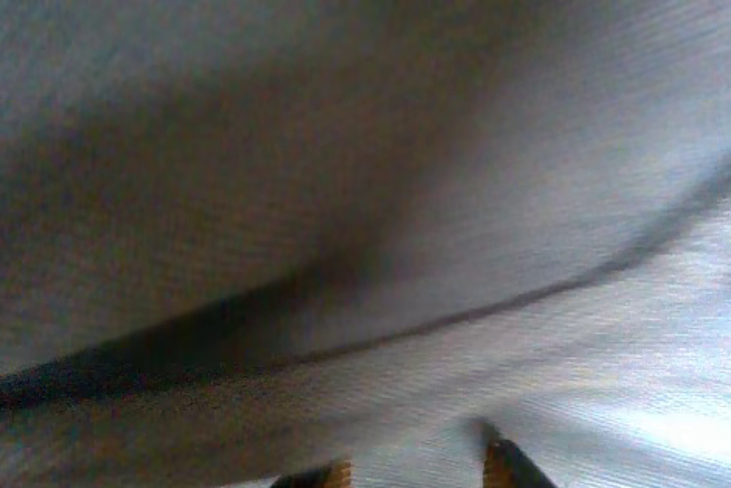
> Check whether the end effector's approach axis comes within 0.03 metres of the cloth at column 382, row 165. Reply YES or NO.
NO.
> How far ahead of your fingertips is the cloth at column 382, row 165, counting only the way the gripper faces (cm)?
0.9
